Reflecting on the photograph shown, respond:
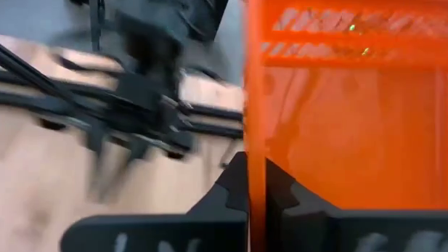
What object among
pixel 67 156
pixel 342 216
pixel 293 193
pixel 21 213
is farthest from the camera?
pixel 67 156

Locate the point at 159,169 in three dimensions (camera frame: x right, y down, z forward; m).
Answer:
(-0.128, 0.086, 0.465)

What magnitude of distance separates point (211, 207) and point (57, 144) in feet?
1.565

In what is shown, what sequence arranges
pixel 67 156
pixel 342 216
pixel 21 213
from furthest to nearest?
pixel 67 156
pixel 21 213
pixel 342 216

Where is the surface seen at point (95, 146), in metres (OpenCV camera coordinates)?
(-0.147, 0.023, 0.267)

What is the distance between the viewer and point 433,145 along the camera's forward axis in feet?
0.582

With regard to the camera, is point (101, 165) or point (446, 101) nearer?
point (446, 101)

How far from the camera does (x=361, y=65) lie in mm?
173

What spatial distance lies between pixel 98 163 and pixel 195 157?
10.11 inches

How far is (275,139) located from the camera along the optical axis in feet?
0.533

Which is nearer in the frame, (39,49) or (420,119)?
(420,119)

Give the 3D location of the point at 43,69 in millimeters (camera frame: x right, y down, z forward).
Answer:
(-399, -126, 515)

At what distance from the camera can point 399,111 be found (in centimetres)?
17.5

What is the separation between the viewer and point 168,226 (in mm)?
33

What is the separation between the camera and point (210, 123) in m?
0.577

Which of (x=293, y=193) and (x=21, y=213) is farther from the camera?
(x=21, y=213)

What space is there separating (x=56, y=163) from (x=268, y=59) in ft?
1.379

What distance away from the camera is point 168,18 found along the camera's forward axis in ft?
0.930

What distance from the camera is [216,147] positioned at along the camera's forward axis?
54.7 cm

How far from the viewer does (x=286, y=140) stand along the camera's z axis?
0.164 m

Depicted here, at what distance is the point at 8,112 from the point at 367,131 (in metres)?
0.574

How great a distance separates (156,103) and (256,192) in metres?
0.214

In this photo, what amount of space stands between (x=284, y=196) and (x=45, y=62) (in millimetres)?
648
